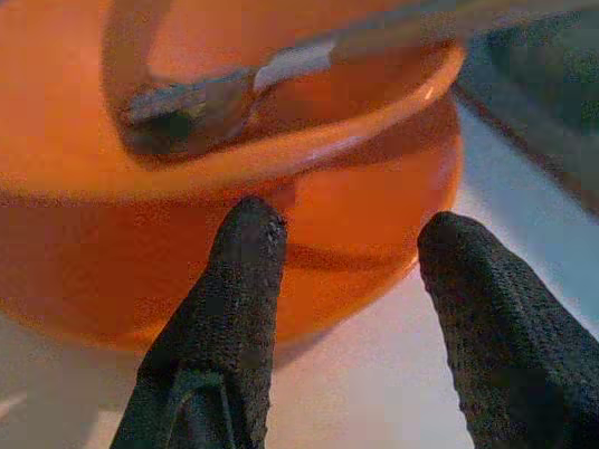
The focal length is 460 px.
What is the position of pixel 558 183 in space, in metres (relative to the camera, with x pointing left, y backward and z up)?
(-0.111, -0.187, 0.017)

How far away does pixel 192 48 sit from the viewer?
0.222 metres

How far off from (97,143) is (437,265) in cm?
14.9

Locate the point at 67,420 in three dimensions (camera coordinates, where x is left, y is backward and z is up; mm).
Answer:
(69, -139, -59)

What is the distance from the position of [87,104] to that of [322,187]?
105 mm

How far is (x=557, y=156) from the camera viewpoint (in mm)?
197

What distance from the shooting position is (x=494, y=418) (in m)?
0.067

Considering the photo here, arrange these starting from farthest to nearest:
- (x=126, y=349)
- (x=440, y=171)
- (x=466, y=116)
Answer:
(x=466, y=116), (x=440, y=171), (x=126, y=349)

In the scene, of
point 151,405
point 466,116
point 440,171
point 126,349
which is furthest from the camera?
point 466,116

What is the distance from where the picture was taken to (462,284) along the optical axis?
78 millimetres

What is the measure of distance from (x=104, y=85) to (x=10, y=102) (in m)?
0.046

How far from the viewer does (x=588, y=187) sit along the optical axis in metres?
0.184

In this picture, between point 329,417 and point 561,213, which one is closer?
point 329,417

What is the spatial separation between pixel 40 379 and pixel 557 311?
150 millimetres

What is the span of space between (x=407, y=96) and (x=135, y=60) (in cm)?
15.0

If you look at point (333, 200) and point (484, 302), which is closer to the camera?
point (484, 302)

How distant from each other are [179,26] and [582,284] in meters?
0.210

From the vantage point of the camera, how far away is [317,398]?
0.133 metres

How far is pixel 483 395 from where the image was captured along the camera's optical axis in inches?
2.74

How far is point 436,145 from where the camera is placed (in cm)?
18.4

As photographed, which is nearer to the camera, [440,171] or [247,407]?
[247,407]

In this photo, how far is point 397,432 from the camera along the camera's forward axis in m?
0.124

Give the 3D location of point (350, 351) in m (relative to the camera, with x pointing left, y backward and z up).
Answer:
(-0.016, -0.140, -0.039)
